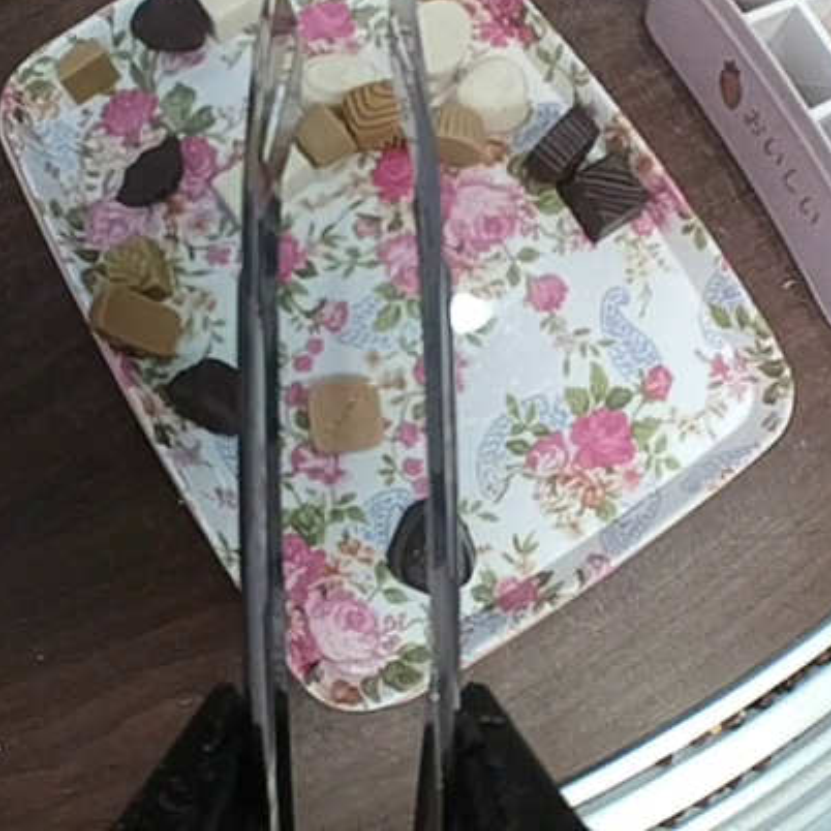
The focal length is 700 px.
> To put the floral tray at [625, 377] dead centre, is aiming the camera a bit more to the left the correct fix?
No
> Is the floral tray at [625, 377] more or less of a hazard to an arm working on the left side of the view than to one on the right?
Less
